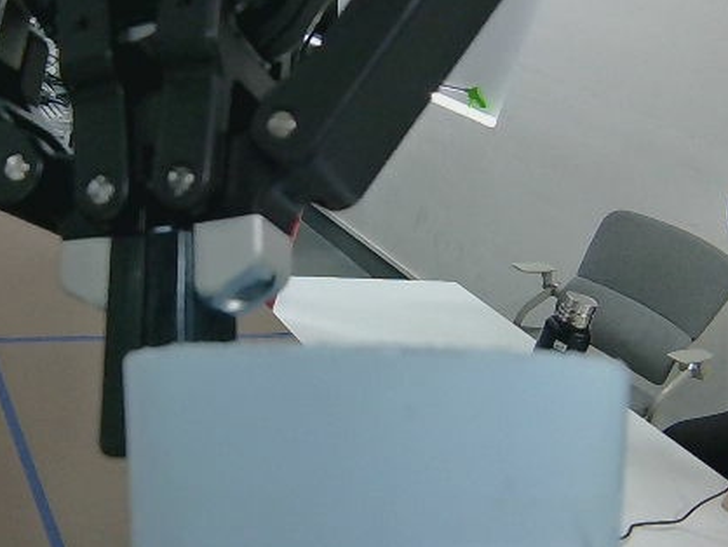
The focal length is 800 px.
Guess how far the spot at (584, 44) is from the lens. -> From the viewpoint of this photo, the spot at (584, 44) is 3032 millimeters away.
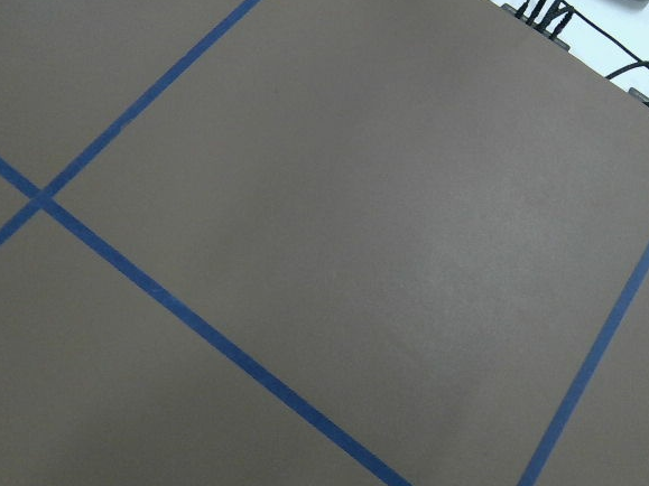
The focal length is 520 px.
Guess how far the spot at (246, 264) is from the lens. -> From the viewpoint of this photo, the spot at (246, 264) is 379 millimeters away.
